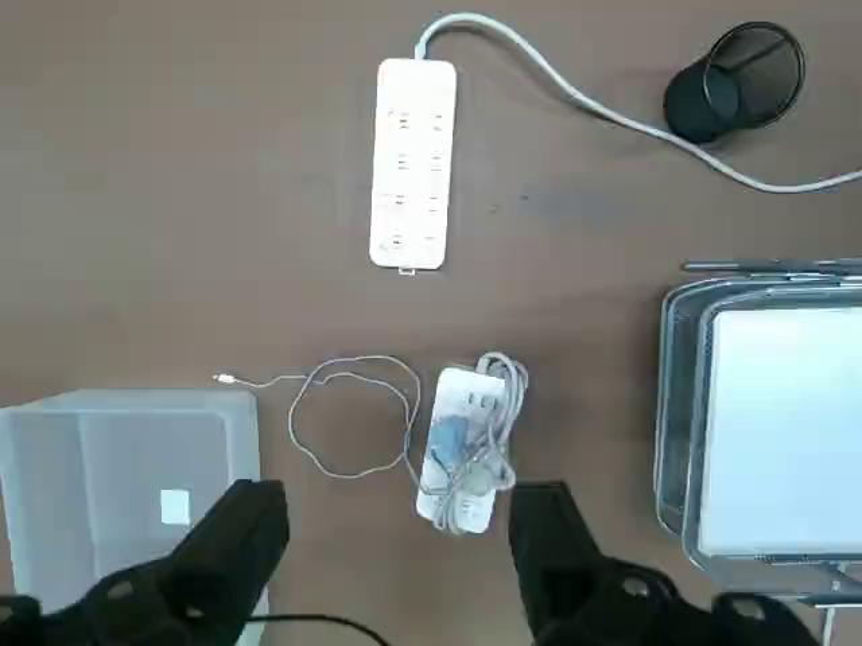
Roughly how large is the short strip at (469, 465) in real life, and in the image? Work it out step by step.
Physical size ~ 21.1 cm
Edge pixels: (457, 533), (490, 353)
Size in the image = sqrt((490 - 457)**2 + (533 - 353)**2) = 183 px
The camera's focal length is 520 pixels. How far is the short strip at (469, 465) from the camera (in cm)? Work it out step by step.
Distance from the camera = focal length * physical size / size in the image = 520 * 21.1 / 183 = 60.0 cm
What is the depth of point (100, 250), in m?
0.59
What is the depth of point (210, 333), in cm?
60.1
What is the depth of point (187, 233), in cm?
58.3
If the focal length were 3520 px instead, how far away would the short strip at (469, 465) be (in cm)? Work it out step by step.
Distance from the camera = focal length * physical size / size in the image = 3520 * 21.1 / 183 = 405.9 cm
